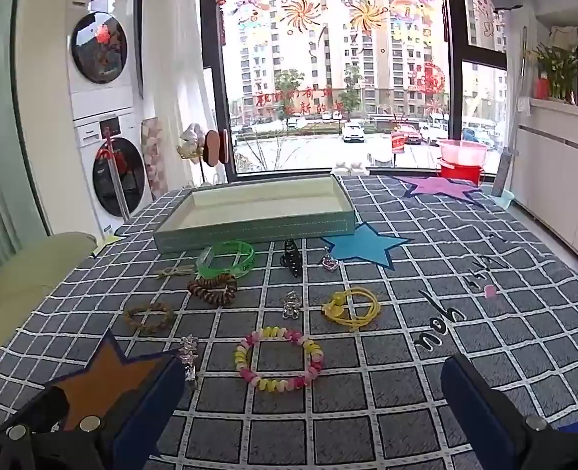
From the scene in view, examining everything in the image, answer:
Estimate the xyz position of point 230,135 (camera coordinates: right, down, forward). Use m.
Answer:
(-0.455, -0.775, 2.243)

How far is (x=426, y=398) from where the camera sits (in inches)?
6.83

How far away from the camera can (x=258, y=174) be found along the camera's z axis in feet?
7.718

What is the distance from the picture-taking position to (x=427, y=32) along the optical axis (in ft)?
5.560

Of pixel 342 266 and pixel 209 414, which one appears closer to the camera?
pixel 209 414

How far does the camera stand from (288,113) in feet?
7.096

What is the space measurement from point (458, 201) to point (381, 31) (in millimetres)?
1920

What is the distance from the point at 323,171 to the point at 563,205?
66.42 inches

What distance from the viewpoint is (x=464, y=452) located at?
0.129 meters

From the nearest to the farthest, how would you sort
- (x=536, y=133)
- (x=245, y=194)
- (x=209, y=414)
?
(x=209, y=414) < (x=245, y=194) < (x=536, y=133)

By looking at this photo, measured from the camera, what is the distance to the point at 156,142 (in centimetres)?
191.0

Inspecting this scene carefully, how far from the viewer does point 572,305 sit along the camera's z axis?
21.9 cm

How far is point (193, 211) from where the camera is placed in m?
0.574

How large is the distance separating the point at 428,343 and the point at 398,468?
0.113 metres

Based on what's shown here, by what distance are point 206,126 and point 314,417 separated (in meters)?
2.223

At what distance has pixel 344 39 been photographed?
6.057ft

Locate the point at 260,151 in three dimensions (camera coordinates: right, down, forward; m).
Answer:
(-0.225, -0.651, 2.322)

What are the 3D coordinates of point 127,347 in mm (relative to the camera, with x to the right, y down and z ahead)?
(-159, 103, 250)

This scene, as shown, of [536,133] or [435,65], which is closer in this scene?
[536,133]

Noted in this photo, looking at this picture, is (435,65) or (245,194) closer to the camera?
(245,194)

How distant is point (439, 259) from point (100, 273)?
470 mm

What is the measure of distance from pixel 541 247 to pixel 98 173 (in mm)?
1869

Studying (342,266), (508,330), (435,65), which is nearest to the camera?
(508,330)
